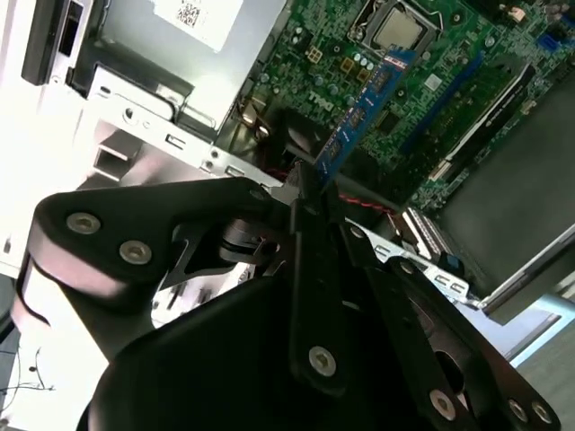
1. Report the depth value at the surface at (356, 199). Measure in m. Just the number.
0.231
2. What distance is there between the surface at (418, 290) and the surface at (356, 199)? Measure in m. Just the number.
0.122
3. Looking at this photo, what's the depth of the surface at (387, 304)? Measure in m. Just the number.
0.090
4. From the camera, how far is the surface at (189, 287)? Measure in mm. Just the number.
475
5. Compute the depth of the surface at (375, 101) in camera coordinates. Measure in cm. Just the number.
14.1
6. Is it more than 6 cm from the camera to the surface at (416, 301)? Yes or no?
Yes.
